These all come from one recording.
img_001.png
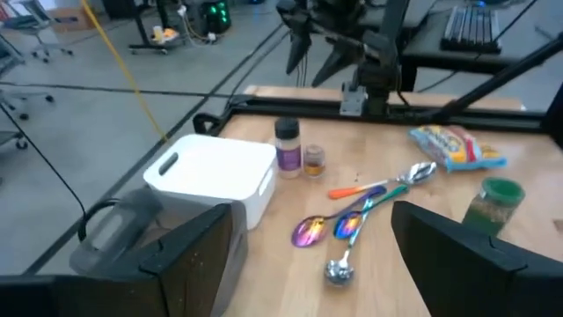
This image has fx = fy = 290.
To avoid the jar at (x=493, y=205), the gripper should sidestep left.
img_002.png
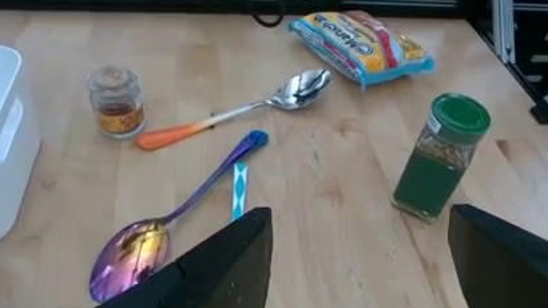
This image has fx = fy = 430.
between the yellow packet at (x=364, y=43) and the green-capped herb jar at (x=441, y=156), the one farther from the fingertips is the yellow packet.
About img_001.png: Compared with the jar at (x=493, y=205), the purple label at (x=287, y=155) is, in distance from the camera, farther.
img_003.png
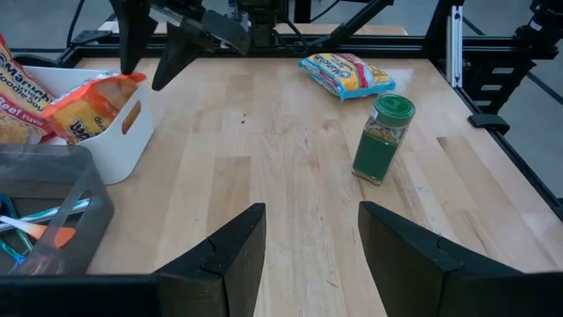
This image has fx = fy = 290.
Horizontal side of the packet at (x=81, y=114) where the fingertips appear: right
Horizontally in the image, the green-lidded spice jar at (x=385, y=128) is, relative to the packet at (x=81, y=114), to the right.
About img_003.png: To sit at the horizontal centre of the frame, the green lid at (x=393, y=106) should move left.
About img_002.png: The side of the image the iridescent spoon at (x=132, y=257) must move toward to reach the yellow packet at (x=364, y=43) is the right.
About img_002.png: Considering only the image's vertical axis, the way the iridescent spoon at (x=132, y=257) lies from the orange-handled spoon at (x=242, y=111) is down.
